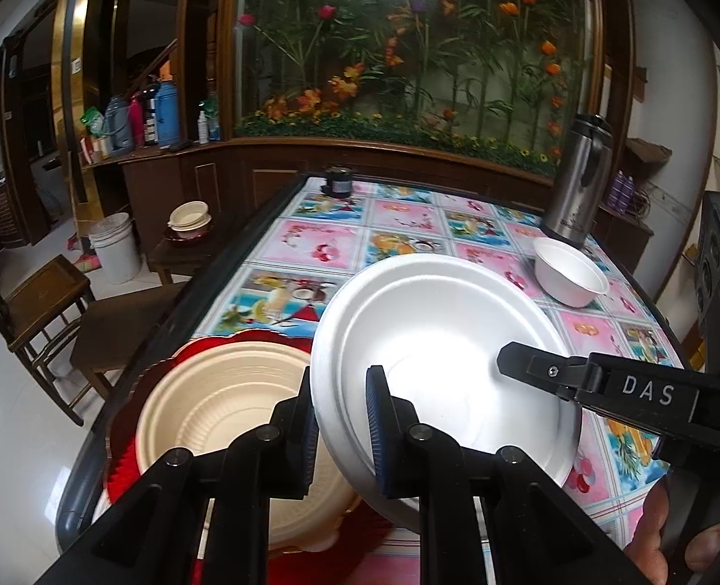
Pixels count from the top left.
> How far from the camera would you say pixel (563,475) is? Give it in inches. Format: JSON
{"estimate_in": 3}
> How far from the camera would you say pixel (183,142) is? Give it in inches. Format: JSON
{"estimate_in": 46}
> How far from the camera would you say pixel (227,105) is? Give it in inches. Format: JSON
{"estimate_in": 44}
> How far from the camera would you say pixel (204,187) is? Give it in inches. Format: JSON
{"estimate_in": 51}
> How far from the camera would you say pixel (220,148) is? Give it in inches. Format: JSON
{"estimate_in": 48}
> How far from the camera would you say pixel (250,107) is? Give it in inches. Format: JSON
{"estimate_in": 47}
